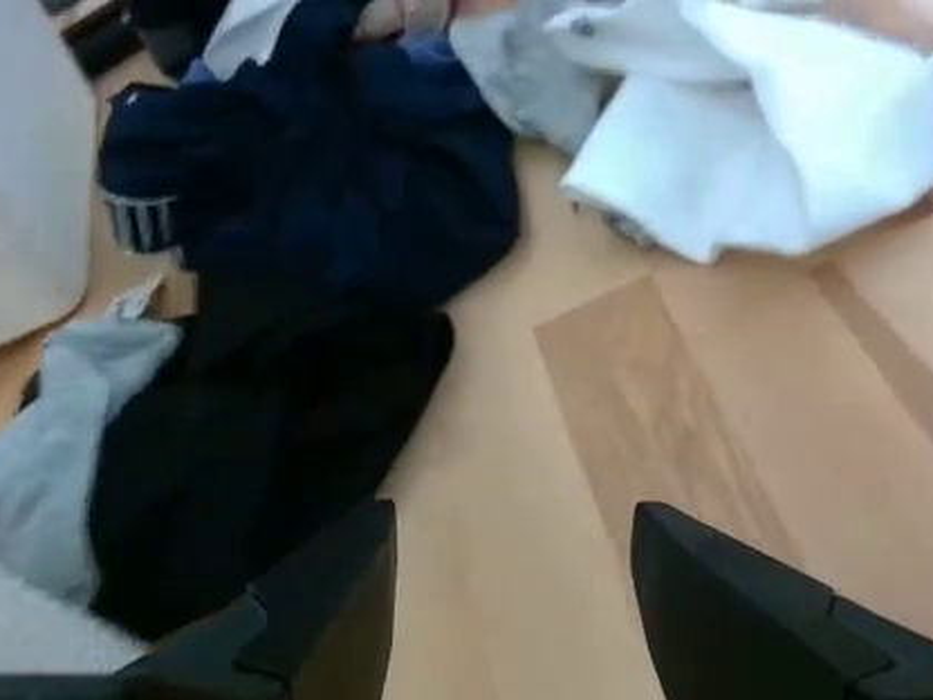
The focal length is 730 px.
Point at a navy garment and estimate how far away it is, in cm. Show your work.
Pixel: (324, 164)
Endpoints: (114, 109), (514, 176)
Apparent size = √((514 - 114)² + (176 - 109)²) = 406 px
Real size ≈ 17.3 cm
Distance from the camera = focal length × real size / apparent size = 730 × 17.3 / 406 = 31.1 cm
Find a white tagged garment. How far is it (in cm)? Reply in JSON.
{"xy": [10, 514], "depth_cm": 24.1}
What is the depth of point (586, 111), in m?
0.292
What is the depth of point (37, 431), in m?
0.261
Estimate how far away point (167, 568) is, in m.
0.240
